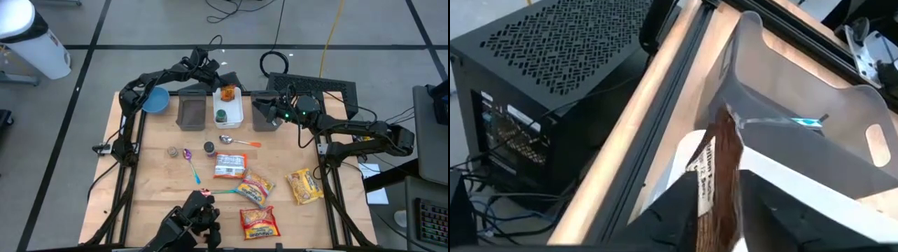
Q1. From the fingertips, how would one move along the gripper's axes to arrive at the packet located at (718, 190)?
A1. 0.001 meters to the right / 0.004 meters down / 0.000 meters back

